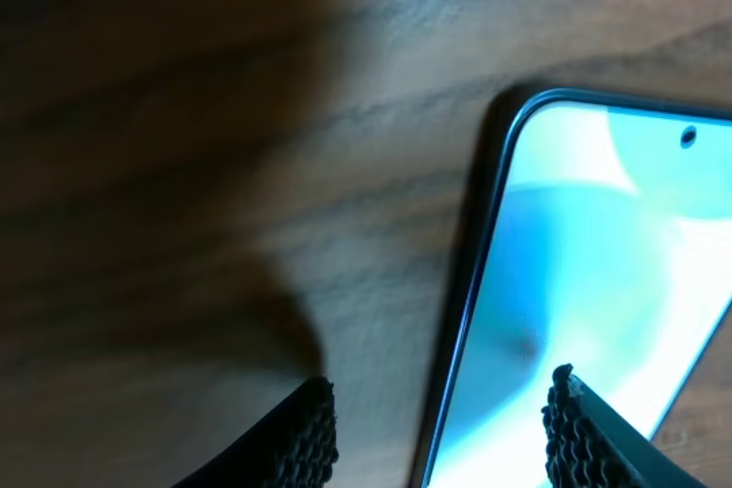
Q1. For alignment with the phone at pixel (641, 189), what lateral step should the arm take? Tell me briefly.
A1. Should be 0.044m right.

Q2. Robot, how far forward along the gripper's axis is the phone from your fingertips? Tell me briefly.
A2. About 0.013m, forward only.

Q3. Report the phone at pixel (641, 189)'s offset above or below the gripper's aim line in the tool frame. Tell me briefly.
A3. Go 0.043m up.

